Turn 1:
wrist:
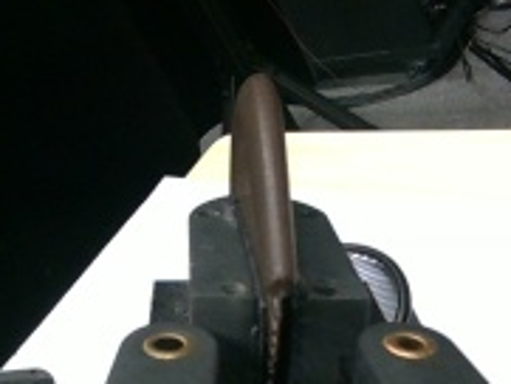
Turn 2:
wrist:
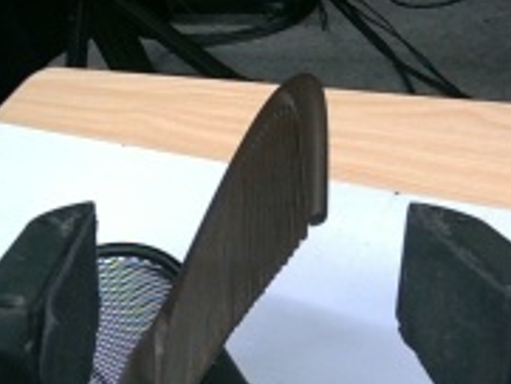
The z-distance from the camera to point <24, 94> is 0.57 meters.
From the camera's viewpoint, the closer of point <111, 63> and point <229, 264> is point <229, 264>.
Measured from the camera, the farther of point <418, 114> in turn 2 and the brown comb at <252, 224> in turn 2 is point <418, 114> in turn 2.
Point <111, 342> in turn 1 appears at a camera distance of 0.51 meters.
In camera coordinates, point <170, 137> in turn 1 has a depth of 1.67 meters.
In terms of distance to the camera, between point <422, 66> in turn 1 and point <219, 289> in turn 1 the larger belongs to point <422, 66> in turn 1.
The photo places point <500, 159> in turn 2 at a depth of 0.36 meters.
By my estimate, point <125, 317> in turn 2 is 0.24 meters from the camera.
